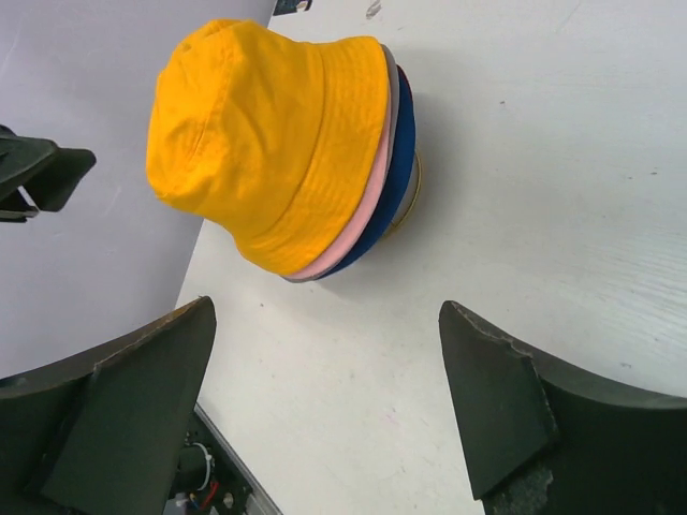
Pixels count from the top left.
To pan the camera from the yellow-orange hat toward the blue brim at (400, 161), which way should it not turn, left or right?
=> left
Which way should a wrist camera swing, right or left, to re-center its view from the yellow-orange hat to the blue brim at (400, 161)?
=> right
